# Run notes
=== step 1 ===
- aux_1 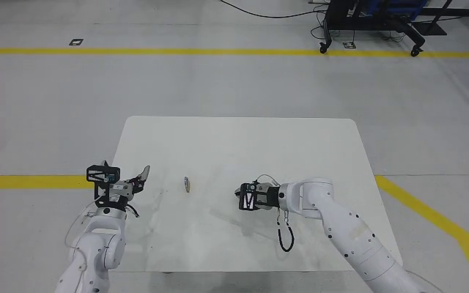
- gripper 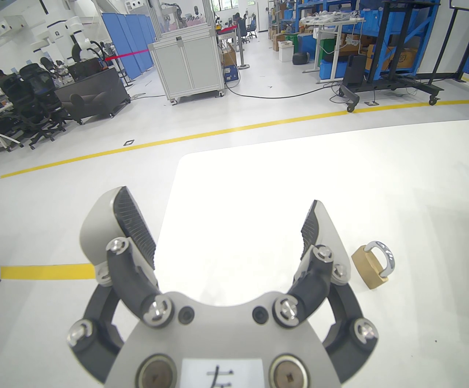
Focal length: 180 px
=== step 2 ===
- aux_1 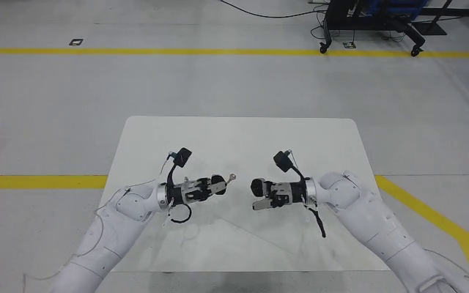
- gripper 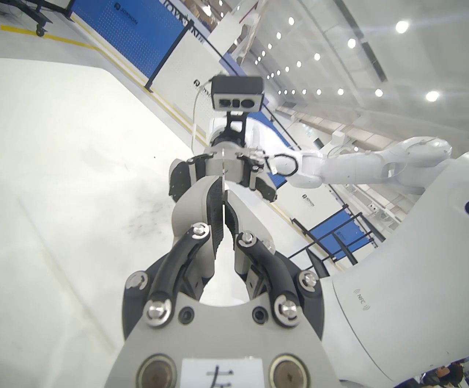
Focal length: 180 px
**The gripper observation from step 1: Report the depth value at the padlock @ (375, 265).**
That's 20 cm.

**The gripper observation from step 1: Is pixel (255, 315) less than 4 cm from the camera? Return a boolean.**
false

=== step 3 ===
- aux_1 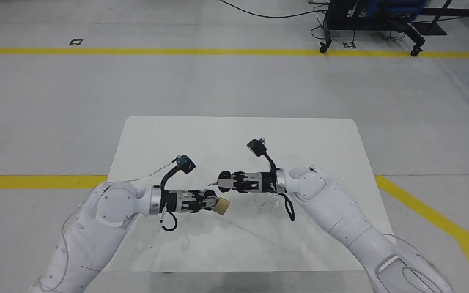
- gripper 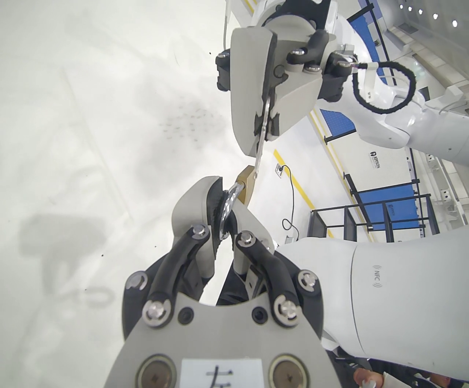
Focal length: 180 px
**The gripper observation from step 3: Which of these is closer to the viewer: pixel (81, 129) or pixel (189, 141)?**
The nearer one is pixel (81, 129).

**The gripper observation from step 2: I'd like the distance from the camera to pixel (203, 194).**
10 cm, roughly.

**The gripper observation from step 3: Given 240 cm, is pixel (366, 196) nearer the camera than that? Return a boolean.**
false

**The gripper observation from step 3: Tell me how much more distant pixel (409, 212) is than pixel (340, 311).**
Looks like 256 cm.

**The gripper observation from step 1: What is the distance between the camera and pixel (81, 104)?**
Estimated at 275 cm.

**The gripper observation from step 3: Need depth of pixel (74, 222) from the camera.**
Approximately 17 cm.

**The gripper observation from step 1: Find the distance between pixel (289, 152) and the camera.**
Close to 41 cm.

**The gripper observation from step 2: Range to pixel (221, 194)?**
Roughly 12 cm.

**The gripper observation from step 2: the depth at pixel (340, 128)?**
I'd estimate 548 cm.

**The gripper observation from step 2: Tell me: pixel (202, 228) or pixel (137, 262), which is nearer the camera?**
It's pixel (202, 228).

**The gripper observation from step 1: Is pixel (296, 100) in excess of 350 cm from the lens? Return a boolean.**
false

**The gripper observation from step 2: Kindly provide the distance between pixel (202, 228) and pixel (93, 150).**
About 33 cm.

